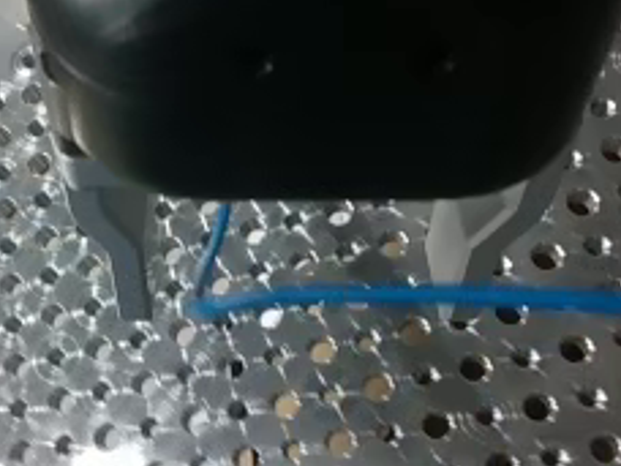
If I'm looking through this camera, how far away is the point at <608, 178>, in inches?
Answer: Approximately 10.2 in.
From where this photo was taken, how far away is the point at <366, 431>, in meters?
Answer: Approximately 0.242 m.
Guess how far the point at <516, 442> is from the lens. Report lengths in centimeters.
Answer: Approximately 23.7 cm.
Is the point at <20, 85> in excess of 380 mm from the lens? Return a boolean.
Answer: False
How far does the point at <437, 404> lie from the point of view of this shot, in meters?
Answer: Approximately 0.243 m.
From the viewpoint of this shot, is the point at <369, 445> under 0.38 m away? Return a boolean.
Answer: True
